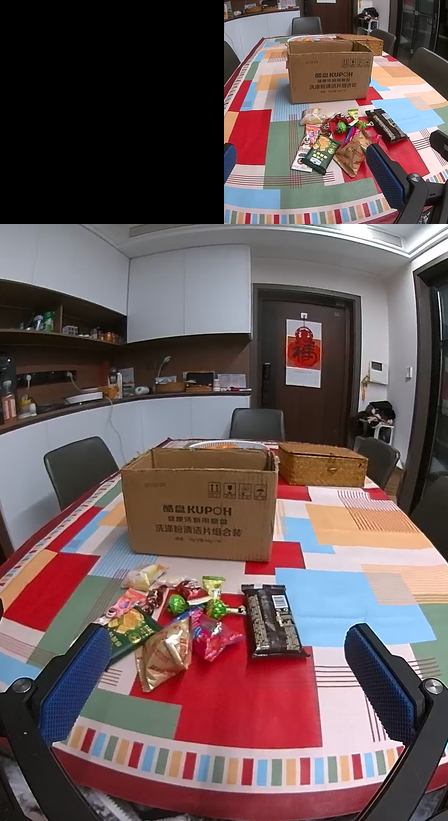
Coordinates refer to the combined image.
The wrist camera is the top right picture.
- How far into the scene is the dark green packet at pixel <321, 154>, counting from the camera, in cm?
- The camera is 30 centimetres from the dark green packet at pixel <321, 154>.
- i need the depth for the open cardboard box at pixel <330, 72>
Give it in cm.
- 40 centimetres or so.
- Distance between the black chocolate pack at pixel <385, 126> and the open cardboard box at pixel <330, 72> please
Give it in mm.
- My estimate is 197 millimetres.
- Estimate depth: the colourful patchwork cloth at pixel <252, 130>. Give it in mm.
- The camera is 344 millimetres from the colourful patchwork cloth at pixel <252, 130>.
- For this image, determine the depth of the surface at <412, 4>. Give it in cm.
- Somewhere near 148 centimetres.
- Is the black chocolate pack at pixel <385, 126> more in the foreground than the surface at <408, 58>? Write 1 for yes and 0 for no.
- 1
